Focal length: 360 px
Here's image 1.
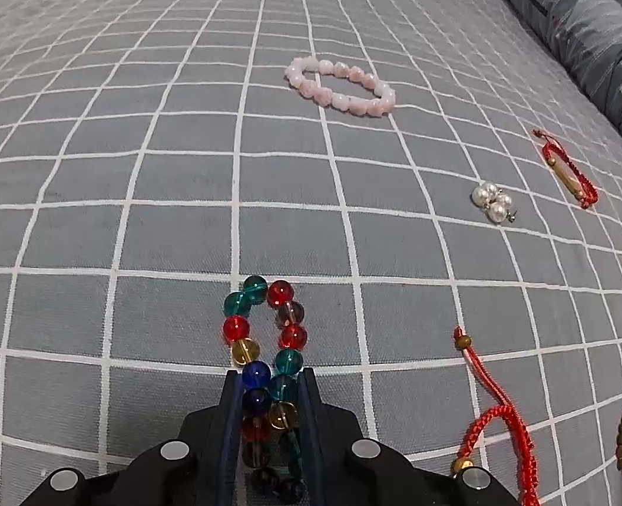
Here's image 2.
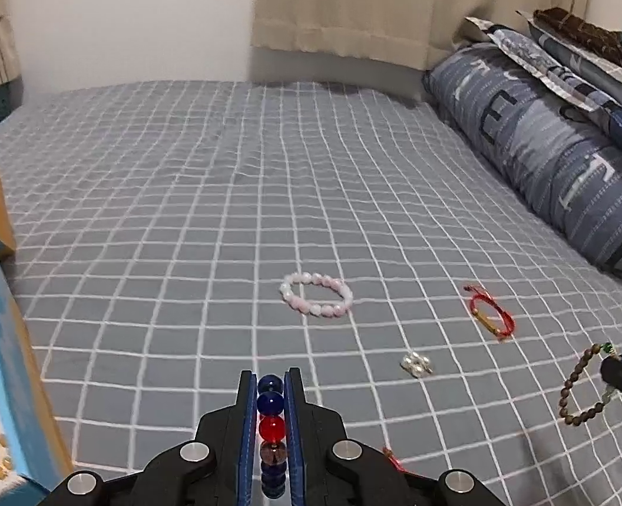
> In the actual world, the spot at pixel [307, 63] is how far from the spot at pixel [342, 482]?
120.7 centimeters
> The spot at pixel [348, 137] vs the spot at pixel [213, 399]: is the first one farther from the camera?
yes
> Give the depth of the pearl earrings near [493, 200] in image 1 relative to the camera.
20.1 centimeters
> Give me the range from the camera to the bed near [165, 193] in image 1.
15.8 centimeters
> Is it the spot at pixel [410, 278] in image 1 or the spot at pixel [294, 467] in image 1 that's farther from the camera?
the spot at pixel [410, 278] in image 1
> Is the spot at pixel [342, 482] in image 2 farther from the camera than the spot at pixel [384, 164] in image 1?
no
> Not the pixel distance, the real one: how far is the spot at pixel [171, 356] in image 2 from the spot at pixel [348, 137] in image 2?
72.9 centimeters
